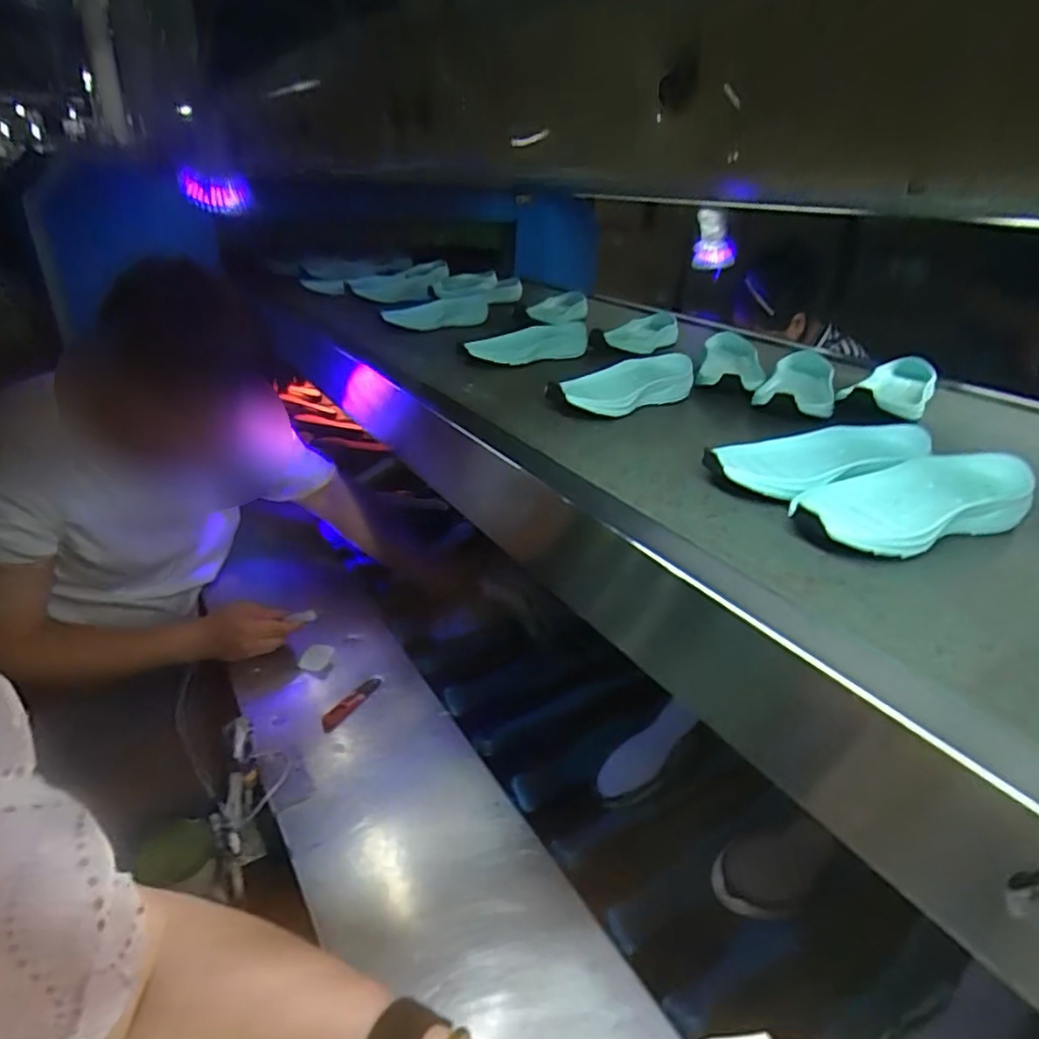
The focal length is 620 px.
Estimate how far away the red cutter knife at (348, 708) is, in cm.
83.7
